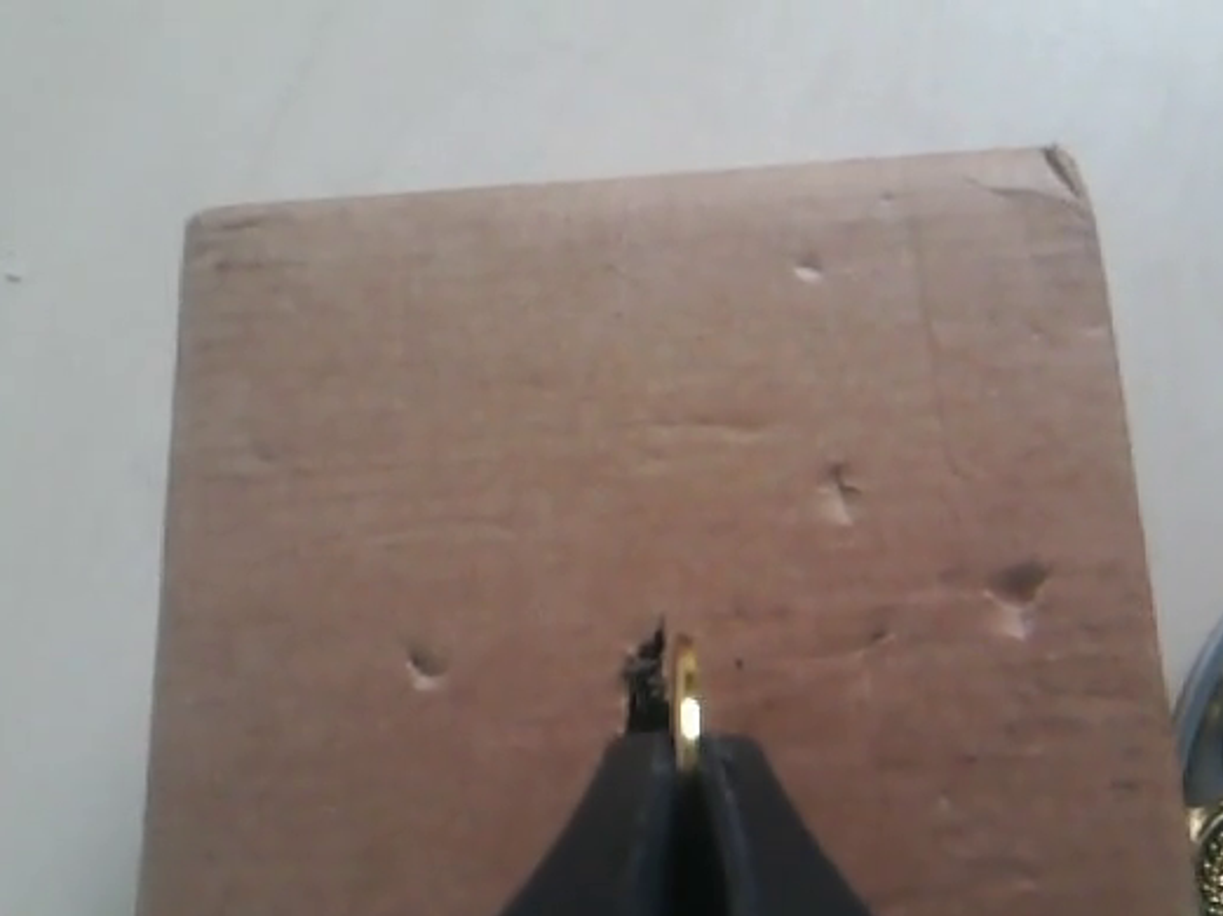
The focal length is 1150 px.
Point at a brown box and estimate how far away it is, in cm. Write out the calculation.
Position in the image: (794, 412)
Endpoints: (160, 638), (1153, 638)
Size in pixels = 1153 − 160 = 993 px
True size ≈ 13.4 cm
Depth = focal length × true size / size in pixels = 1150 × 13.4 / 993 = 15.5 cm
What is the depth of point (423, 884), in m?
0.151
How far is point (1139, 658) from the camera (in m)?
0.149
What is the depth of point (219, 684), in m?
0.160
